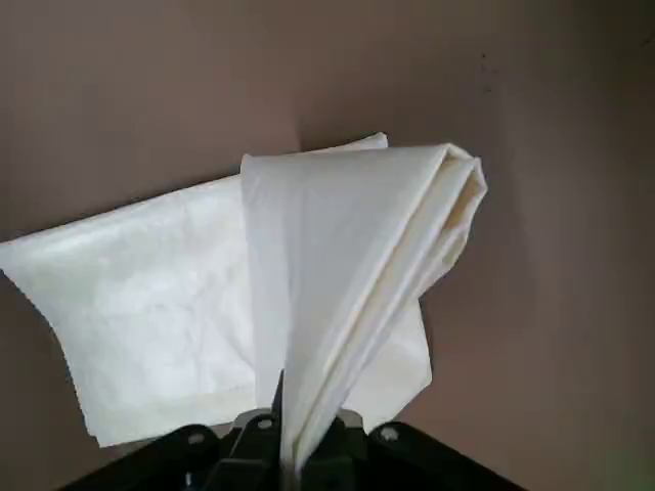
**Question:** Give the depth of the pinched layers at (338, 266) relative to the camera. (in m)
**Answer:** Approximately 0.138 m.

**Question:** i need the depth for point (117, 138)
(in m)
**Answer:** Around 0.352 m.

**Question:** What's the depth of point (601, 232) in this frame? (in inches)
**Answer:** The depth is 14.4 in.

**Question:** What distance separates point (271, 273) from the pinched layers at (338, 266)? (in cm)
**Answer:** That's roughly 21.9 cm.

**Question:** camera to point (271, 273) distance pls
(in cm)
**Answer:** Point (271, 273) sits about 34.9 cm away.

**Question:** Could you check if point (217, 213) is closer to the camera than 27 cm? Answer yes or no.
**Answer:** No.

